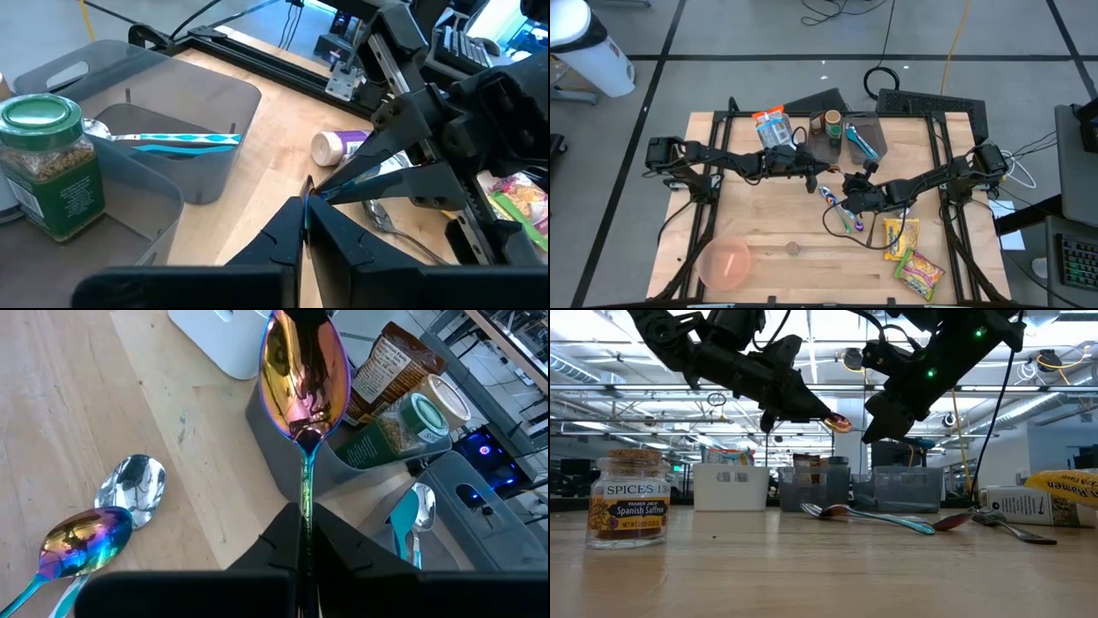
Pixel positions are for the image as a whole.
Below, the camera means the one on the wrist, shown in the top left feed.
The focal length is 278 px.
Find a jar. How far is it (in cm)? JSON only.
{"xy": [52, 163], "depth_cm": 17.4}
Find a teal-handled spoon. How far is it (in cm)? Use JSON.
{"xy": [185, 141], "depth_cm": 32.1}
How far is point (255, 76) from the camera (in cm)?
53.3
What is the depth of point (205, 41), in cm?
54.8
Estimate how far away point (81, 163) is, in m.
0.193
